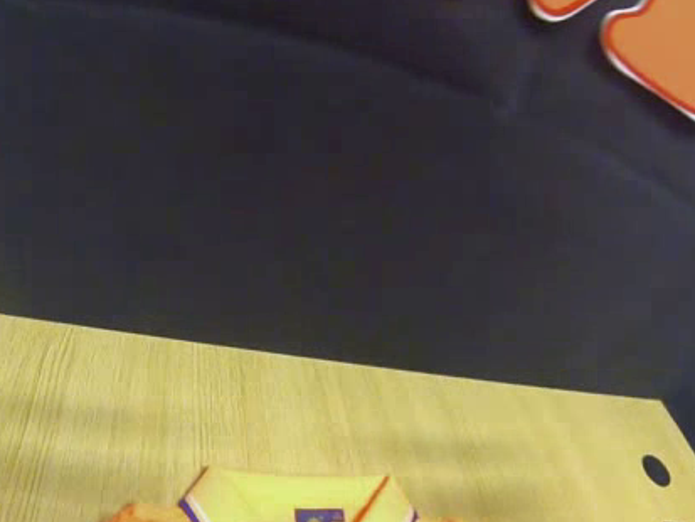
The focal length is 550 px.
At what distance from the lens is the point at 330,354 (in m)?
0.519

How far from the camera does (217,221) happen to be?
398mm

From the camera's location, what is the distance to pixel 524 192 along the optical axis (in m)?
0.416

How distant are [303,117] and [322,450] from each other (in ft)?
0.957

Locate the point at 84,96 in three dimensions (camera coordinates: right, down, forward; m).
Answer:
(-0.164, -0.131, 0.314)

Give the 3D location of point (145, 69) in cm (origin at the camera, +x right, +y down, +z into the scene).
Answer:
(-12.0, -14.5, 31.3)

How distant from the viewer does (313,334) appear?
1.630ft

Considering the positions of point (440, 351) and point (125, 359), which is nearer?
point (125, 359)

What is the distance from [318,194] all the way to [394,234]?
7.4 cm

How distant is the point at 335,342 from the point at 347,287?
78 millimetres

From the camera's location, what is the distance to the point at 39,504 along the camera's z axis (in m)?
0.274

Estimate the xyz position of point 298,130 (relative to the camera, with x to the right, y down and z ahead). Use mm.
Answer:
(-29, -102, 362)

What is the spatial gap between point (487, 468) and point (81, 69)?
50.0 centimetres

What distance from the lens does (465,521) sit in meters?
0.394

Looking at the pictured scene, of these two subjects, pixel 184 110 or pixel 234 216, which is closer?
pixel 184 110

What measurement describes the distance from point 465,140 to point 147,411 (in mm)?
340

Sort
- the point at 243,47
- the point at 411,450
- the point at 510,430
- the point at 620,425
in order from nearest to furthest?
the point at 243,47 → the point at 411,450 → the point at 510,430 → the point at 620,425

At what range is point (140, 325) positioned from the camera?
1.492 ft

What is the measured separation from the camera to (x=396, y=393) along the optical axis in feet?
1.700

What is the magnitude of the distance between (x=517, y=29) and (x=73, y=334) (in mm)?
462

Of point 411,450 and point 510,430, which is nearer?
point 411,450

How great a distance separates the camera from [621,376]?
636 mm

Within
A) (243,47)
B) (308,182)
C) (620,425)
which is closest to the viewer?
(243,47)
